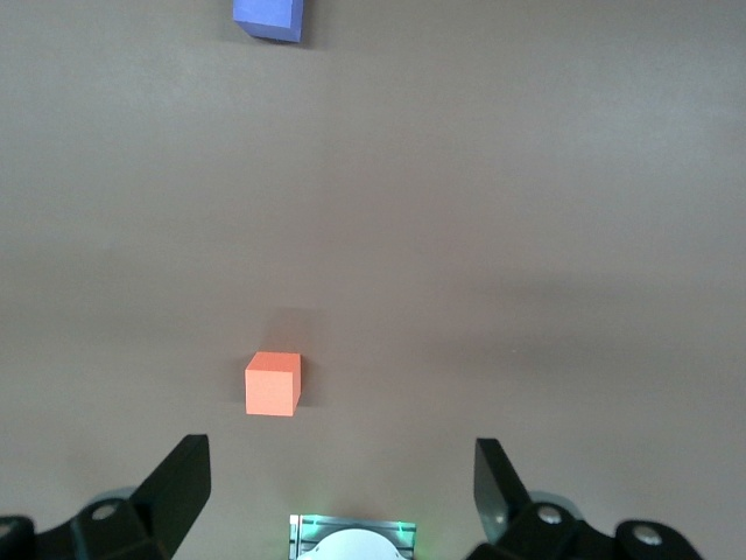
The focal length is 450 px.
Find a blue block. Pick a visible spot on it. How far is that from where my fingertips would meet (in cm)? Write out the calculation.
Where the fingertips would meet: pixel (346, 446), depth ≈ 16.4 cm
Blue block: pixel (262, 18), depth ≈ 46.5 cm
Forward = object depth − fingertip depth = 46.5 − 16.4 = 30.1 cm
Right of the fingertips ≈ -10.7 cm
Down from the fingertips ≈ -33.4 cm
Straight-line distance = √(forward² + right² + down²) = √(30.1² + (-10.7)² + (-33.4)²) = 46.2 cm
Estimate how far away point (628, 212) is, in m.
0.575
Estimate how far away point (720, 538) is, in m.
0.709
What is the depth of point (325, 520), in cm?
70.0
